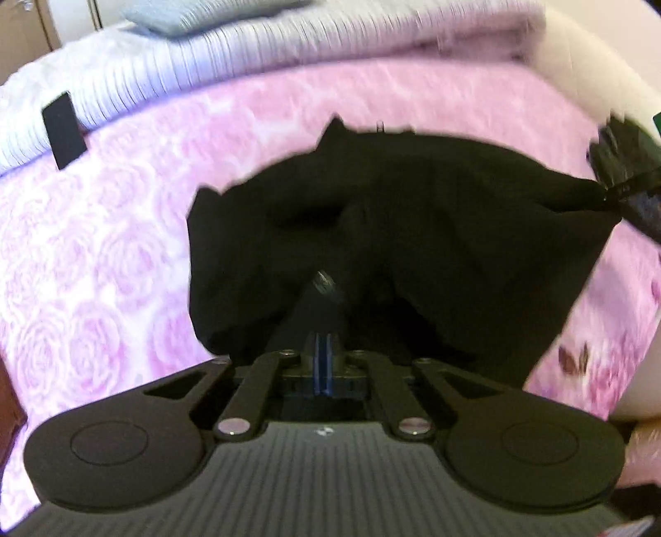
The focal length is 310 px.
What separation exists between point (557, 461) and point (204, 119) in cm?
62.8

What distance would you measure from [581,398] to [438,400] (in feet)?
1.229

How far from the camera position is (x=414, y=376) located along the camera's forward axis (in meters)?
0.090

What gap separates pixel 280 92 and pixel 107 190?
1.258ft

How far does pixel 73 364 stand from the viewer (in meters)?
0.273

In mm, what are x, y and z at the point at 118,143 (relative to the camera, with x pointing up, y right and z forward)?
(258, -417, 458)

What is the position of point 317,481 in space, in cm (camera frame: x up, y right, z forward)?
(-3.7, -0.2, 4.7)

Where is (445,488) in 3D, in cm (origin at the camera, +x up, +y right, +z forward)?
(-3.8, 2.1, 4.3)

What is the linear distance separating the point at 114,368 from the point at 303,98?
0.558 m

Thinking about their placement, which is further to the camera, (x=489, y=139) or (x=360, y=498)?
(x=489, y=139)

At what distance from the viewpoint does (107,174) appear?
42.3cm

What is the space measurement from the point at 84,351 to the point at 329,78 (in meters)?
0.679

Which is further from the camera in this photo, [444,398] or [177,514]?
[444,398]

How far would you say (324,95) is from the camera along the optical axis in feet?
1.788

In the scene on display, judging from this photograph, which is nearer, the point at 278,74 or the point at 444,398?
the point at 444,398

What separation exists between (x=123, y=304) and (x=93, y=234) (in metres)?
0.154

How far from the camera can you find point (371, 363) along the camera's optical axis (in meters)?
0.099

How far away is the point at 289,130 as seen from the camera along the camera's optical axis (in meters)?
0.483

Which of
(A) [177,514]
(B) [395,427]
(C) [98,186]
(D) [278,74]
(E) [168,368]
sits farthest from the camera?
(D) [278,74]

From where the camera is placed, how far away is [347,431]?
62 mm

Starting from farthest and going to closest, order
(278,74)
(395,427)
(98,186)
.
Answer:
(278,74) > (98,186) > (395,427)

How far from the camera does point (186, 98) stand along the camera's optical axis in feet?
1.741

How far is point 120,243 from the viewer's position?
36.2 cm
